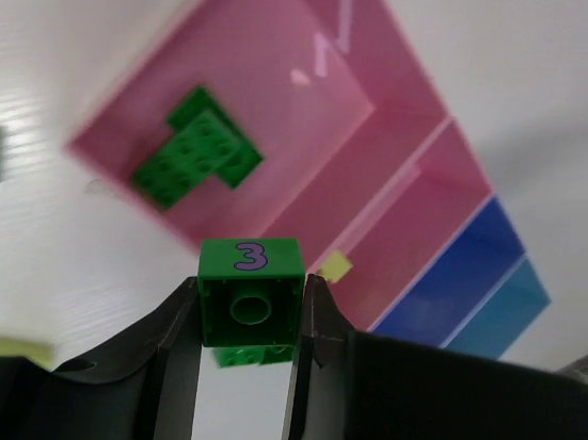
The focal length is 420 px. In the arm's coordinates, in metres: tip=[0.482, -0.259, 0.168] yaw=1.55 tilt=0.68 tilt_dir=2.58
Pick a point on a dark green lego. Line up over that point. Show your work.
Dark green lego: at (252, 278)
Spot straight below the gripper: (229, 289)
Offset right in the image ≈ 0.003 m
Offset up in the image ≈ 0.009 m
Image right, in the arm's axes = (cos(yaw), sin(yaw)) = (cos(1.55), sin(1.55)) = (0.021, 1.000)
Image up, in the arm's axes = (-sin(yaw), cos(yaw)) = (-1.000, 0.021)
Move = offset right * image right + offset up * image up = 0.003 * (0.021, 1.000) + 0.009 * (-1.000, 0.021) = (-0.009, 0.003) m
Goal = tip + move = (0.482, -0.259) + (-0.009, 0.003) = (0.473, -0.256) m
Distance to move = sqrt((-0.009)^2 + 0.003^2) = 0.009 m
Lined up before moving (within 0.02 m)? 0.009 < 0.02, so yes
